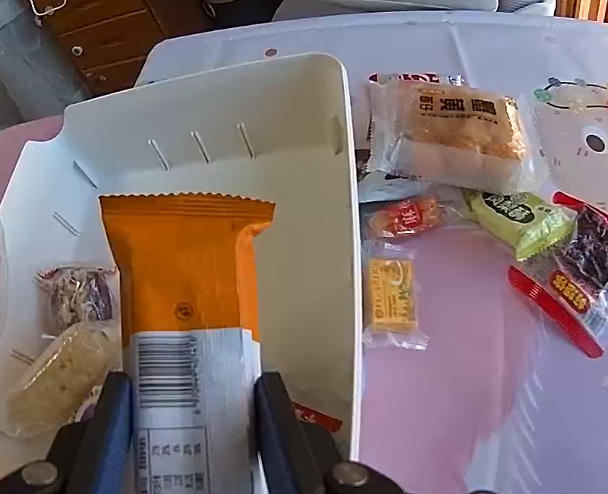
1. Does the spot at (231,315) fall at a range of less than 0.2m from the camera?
yes
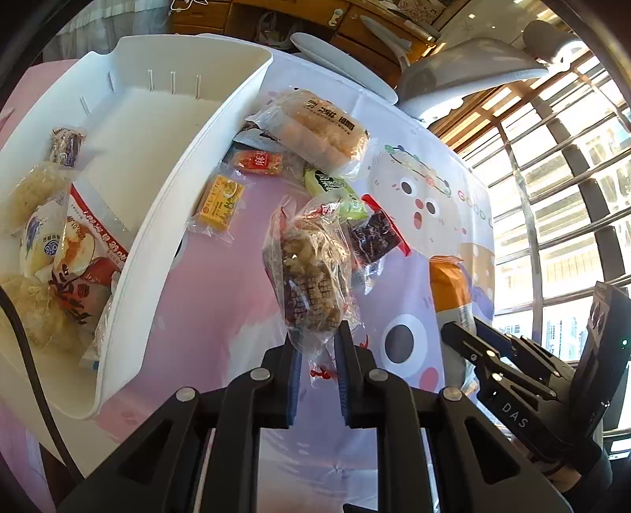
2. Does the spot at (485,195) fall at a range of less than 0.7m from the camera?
yes
